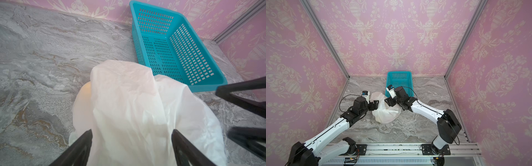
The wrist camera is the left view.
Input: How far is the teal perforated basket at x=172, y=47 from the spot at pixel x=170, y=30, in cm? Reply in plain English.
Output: The segment joining the teal perforated basket at x=172, y=47 and the spot at pixel x=170, y=30 has a length of 8.3cm.
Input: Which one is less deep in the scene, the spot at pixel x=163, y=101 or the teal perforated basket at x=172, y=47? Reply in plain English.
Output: Looking at the spot at pixel x=163, y=101 and the teal perforated basket at x=172, y=47, what sits nearer the lens is the spot at pixel x=163, y=101.
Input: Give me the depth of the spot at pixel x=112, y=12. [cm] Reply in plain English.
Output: The spot at pixel x=112, y=12 lies at roughly 42.9cm from the camera.
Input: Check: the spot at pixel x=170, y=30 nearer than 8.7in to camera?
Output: No.
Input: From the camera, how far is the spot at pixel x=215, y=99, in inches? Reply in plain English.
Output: The spot at pixel x=215, y=99 lies at roughly 15.2in from the camera.
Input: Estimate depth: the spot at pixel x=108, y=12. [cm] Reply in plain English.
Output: The range from the camera to the spot at pixel x=108, y=12 is 42.5cm.
